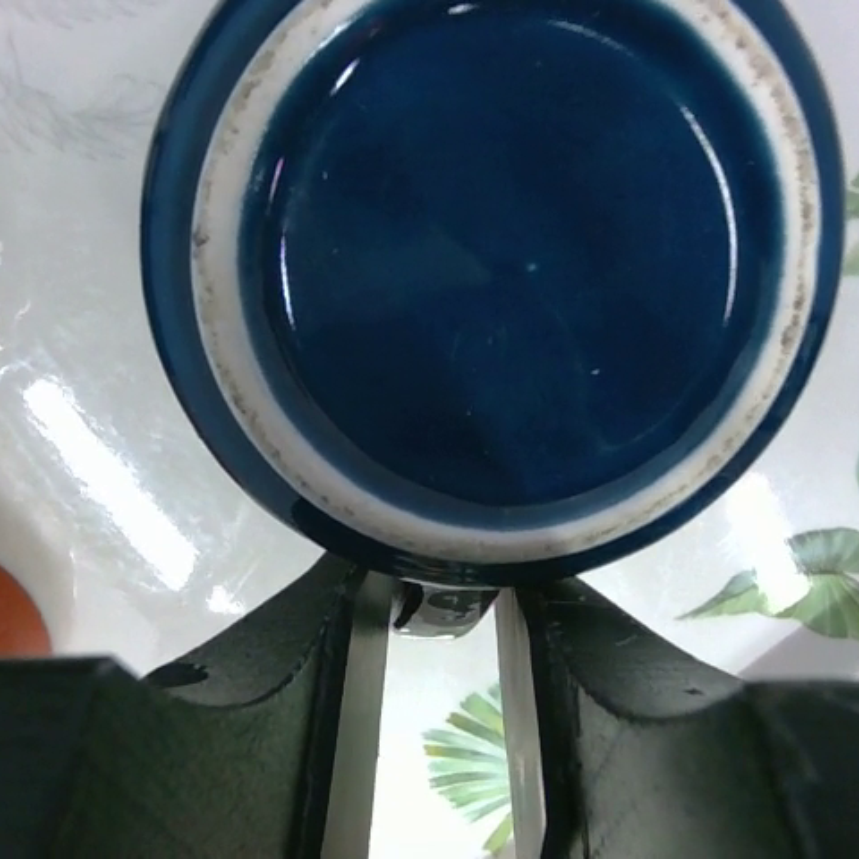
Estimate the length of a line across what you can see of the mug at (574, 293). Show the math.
Actual size ≈ 7.9 cm
Edges: (145, 293), (834, 293)
Size in the image = 834 − 145 = 689 px
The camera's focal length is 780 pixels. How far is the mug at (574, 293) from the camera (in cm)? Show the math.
Distance = focal length × actual size ÷ size in the image = 780 × 7.9 ÷ 689 = 8.9 cm
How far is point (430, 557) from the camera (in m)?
0.096
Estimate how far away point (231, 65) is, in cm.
7.7
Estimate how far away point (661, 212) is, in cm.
8.8
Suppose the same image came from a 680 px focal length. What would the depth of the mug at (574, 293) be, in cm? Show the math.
Distance = focal length × actual size ÷ size in the image = 680 × 7.9 ÷ 689 = 7.8 cm
